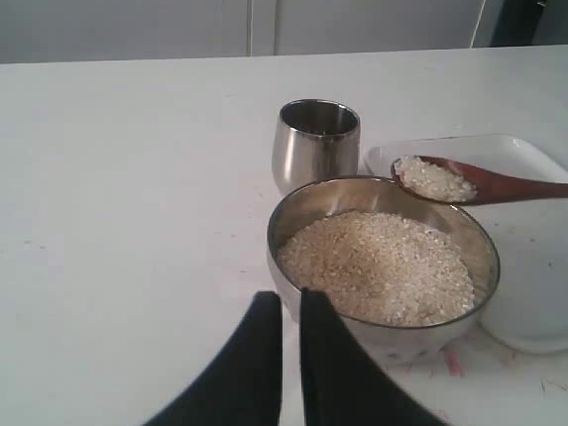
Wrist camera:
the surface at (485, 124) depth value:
0.653 m
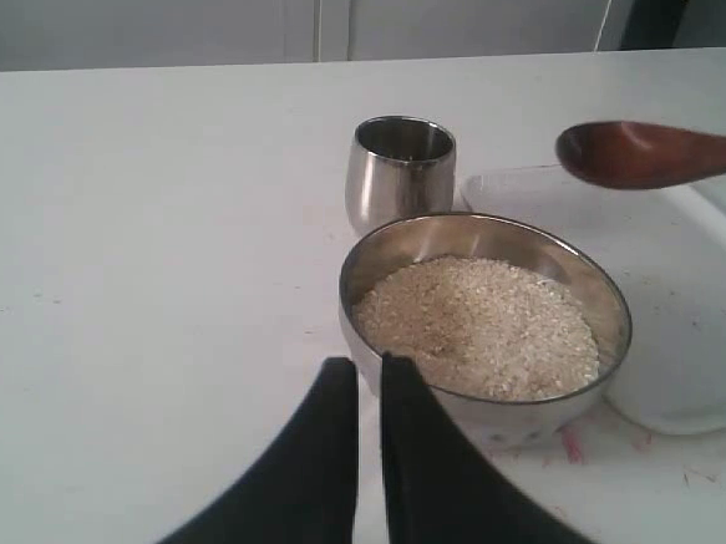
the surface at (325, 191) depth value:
0.545 m
